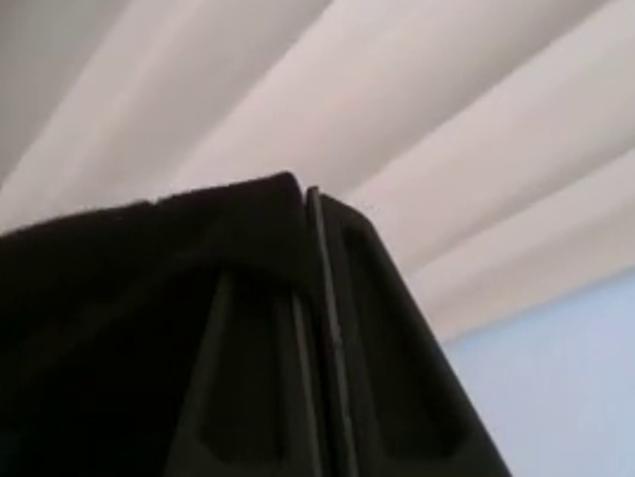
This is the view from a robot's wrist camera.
Point (131, 53) vs point (577, 298), which is nearer the lens?

point (131, 53)

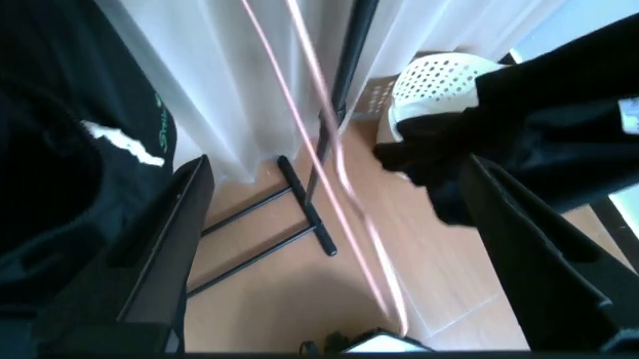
Point (566, 18) vs point (228, 152), which is nearer the lens?

point (228, 152)

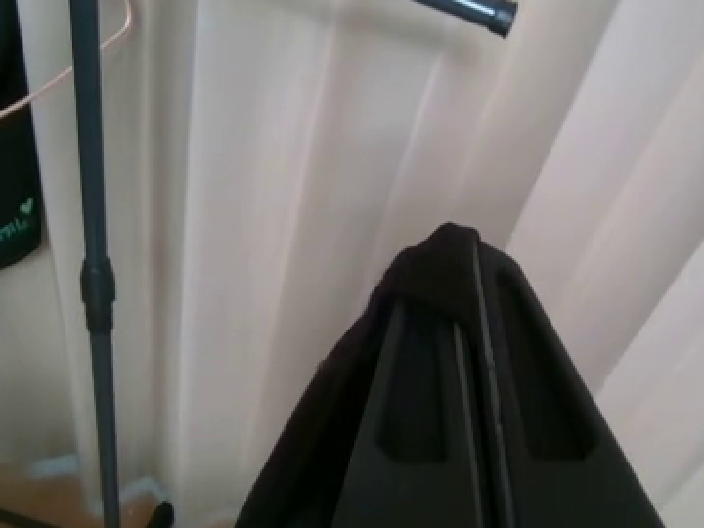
Point (202, 435) vs point (214, 81), which is nearer the lens?

point (214, 81)

